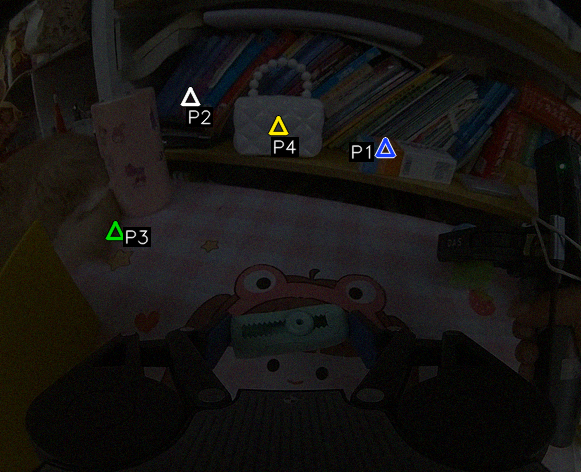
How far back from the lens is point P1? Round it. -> 32 centimetres
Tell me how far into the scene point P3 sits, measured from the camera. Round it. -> 30 centimetres
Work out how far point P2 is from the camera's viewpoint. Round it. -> 39 centimetres
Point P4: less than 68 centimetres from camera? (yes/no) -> yes
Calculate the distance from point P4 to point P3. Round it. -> 26 centimetres
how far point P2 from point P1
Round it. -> 33 centimetres
